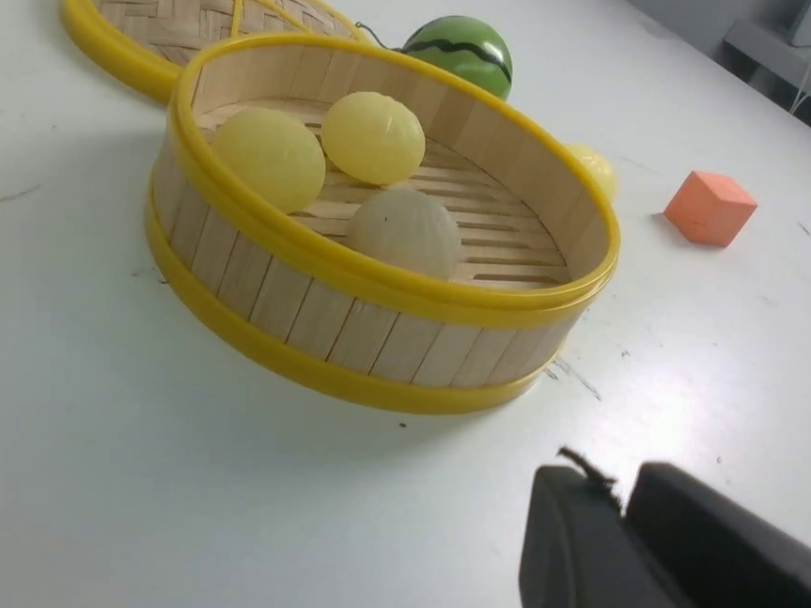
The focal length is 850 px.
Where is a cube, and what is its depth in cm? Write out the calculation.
Pixel: (711, 207)
Edge pixels: (688, 238), (732, 178)
Span in the image = sqrt((732 - 688)^2 + (238 - 178)^2) = 74 px
Real span: about 5.0 cm
Distance from the camera = focal length * real span / span in the image = 850 * 5.0 / 74 = 57.4 cm
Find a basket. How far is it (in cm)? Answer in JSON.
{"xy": [407, 343], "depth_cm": 34.1}
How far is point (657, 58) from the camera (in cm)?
95.0
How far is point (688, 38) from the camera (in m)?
1.116
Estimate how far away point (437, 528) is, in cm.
32.0
